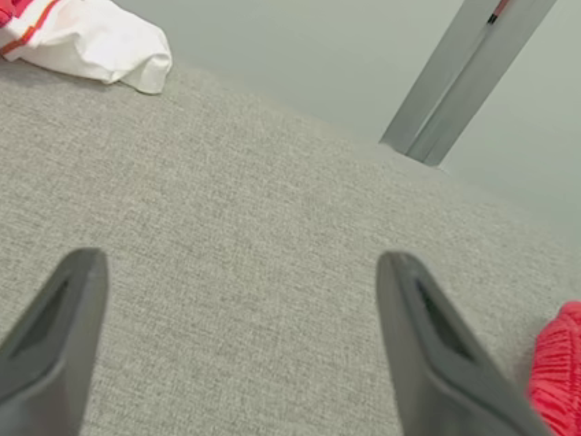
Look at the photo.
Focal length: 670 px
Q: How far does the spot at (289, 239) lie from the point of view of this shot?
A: I'd estimate 302 mm.
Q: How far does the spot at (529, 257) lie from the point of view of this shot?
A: I'd estimate 394 mm.
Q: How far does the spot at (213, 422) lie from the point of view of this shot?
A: I'd estimate 211 mm.
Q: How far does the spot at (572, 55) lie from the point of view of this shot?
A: I'd estimate 705 mm.
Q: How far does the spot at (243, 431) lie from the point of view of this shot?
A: I'd estimate 214 mm.
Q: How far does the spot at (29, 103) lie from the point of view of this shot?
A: I'd estimate 302 mm.
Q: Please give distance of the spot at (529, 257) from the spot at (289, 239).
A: About 165 mm.
